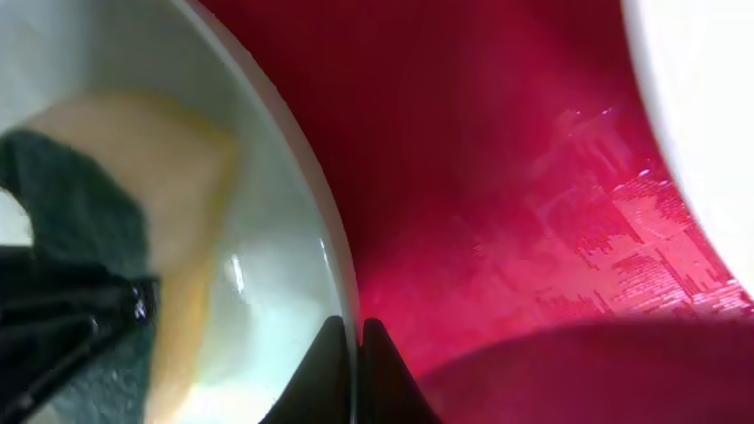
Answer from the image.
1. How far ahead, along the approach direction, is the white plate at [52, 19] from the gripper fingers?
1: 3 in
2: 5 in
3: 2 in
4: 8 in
3
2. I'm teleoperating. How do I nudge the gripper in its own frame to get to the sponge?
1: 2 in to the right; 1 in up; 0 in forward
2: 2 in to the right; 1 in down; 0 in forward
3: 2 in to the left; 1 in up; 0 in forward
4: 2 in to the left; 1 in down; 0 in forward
3
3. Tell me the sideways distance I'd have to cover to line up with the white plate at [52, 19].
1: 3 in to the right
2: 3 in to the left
2
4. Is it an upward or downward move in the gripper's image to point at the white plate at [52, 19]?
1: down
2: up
2
